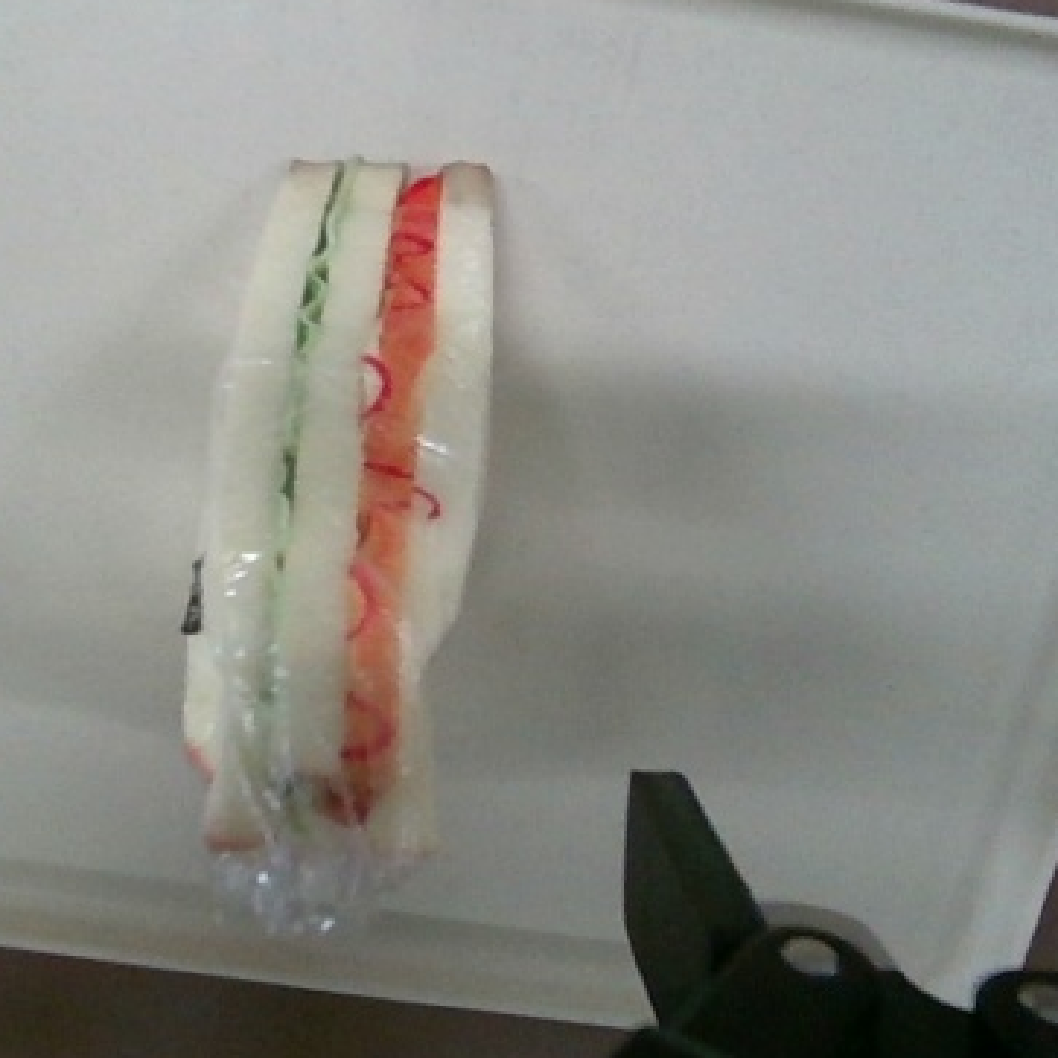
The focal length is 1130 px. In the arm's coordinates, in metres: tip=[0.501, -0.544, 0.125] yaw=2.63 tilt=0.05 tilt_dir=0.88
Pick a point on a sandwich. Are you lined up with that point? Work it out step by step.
Sandwich: at (336, 587)
Where the gripper would land: (315, 701)
Error right in the image: about 0.004 m
Error up in the image: about 0.019 m
Image right, in the arm's axes = (cos(yaw), sin(yaw)) = (cos(2.63), sin(2.63)) = (-0.872, 0.490)
Image up, in the arm's axes = (-sin(yaw), cos(yaw)) = (-0.490, -0.872)
Move = error right * image right + error up * image up = 0.004 * (-0.872, 0.490) + 0.019 * (-0.490, -0.872) = (-0.013, -0.015) m
Target = tip + move = (0.501, -0.544) + (-0.013, -0.015) = (0.488, -0.559) m
Distance to move = sqrt((-0.013)^2 + (-0.015)^2) = 0.01985 m
Lined up (within 0.02 m)? 0.01985 < 0.02, so yes
